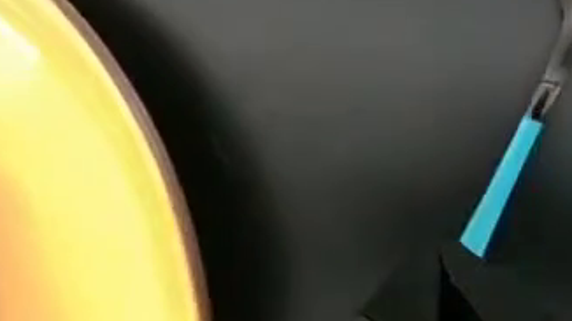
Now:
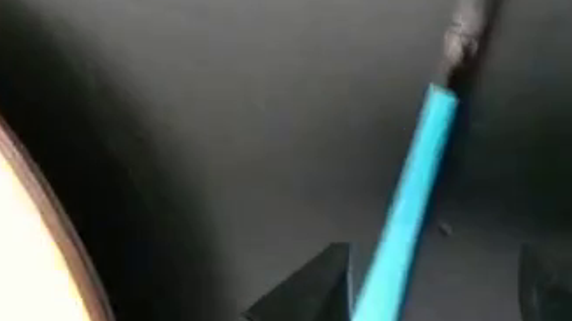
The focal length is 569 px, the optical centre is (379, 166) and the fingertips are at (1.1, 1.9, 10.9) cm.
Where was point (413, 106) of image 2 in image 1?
[496, 141]
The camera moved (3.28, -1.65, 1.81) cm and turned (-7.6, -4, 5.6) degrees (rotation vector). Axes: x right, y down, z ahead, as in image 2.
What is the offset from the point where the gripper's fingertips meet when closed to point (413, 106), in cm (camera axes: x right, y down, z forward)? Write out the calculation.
In image 1: (496, 141)
Lens distortion: small
Corrected for the turn = (496, 141) rotated by (7.6, 4, -5.6) degrees = (533, 50)
Shift in x = 533 - 413 = 120 px
Pixels from centre = 533 - 379 = 154 px
Depth = (focal length * move right - pixels from centre * move ahead) / shift = (569 * 3.28 - 154 * 1.81) / 120 = (1866.32 - 278.74) / 120 = 1587.58 / 120 = 13.2 cm
Right of the camera = (x - centre x) * depth / focal length = (413 - 379) * 13.2 / 569 = 0.8 cm
Down from the camera = (y - centre y) * depth / focal length = (106 - 166) * 13.2 / 569 = -1.4 cm
Offset = (right, down, depth) - fingertips = (0.8, -1.4, 13.2) - (1.1, 1.9, 10.9) = (-0.3, -3.3, 2.3) cm
Between the fingers? no
